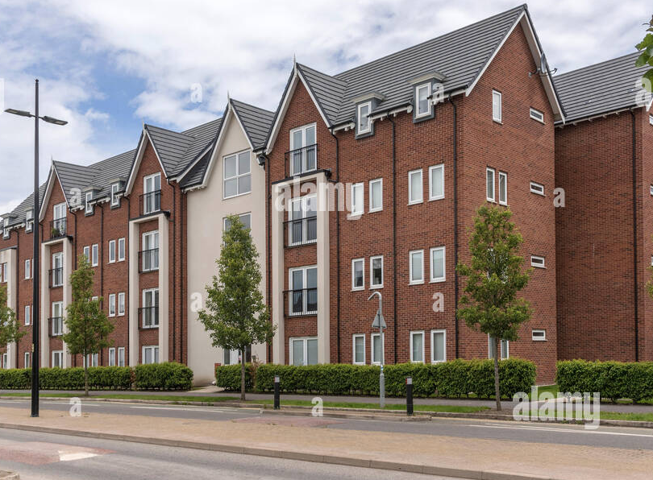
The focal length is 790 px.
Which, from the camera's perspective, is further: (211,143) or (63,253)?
(63,253)

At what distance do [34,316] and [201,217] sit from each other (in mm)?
17738

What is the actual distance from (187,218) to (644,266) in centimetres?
2369

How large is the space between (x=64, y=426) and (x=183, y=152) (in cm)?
2901

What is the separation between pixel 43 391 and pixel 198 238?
13067mm

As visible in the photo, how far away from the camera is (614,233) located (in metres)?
34.3

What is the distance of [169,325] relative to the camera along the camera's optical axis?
44.3 m

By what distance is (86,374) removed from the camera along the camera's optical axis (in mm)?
38762

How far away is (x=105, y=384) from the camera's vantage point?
4352 centimetres

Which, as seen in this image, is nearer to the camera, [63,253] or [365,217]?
[365,217]

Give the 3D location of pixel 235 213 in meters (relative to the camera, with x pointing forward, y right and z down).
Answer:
(40.29, -4.63, -1.38)

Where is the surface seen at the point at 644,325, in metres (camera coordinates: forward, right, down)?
(32.88, 13.16, 3.55)

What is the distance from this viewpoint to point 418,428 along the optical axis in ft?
64.0

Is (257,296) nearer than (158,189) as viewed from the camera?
Yes

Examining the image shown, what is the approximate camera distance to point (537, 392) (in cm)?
2657

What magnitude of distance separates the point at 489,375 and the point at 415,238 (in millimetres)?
7606

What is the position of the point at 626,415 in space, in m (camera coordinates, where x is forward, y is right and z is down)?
(19.84, 7.50, 4.40)

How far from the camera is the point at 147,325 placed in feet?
150

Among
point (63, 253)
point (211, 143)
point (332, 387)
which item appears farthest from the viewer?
point (63, 253)

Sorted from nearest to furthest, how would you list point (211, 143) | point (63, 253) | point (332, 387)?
point (332, 387), point (211, 143), point (63, 253)

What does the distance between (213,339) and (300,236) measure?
23.6ft

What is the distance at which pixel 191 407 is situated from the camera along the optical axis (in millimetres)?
29517

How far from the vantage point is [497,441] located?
52.1ft
